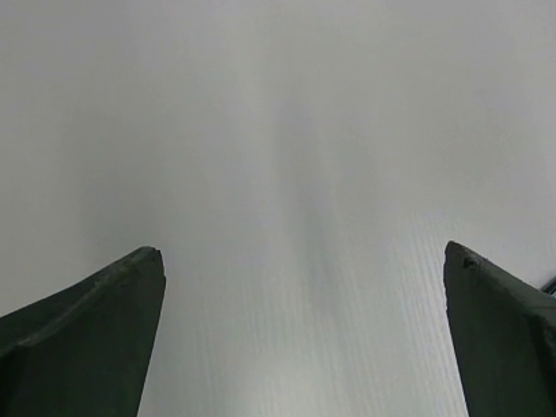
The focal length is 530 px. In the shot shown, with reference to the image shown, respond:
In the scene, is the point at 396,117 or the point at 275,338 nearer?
the point at 275,338

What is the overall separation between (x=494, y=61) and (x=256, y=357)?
25.2cm

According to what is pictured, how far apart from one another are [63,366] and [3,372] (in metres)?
0.02

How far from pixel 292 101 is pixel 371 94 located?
53 mm

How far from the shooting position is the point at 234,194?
32.7 cm

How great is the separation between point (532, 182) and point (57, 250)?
11.90 inches

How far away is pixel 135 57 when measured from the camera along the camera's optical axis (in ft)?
1.10

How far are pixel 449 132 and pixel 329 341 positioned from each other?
0.16 meters

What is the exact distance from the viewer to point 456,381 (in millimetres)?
324

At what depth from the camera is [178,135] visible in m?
0.33

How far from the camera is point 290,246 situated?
0.33m

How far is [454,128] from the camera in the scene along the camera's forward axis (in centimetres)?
34.7

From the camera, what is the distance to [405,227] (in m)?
0.33

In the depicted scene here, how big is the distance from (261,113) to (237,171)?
41mm

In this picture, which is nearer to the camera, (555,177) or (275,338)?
(275,338)

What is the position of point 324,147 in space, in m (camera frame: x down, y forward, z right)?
(-0.039, 0.337, 0.030)

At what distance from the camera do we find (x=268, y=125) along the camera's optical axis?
1.101 feet

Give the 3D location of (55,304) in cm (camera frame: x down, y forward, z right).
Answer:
(1.8, 10.2, -4.2)

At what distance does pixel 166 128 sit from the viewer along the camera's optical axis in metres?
0.33

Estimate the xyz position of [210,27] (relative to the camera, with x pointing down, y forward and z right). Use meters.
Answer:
(-0.117, 0.341, -0.044)

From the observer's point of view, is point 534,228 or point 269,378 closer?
point 269,378
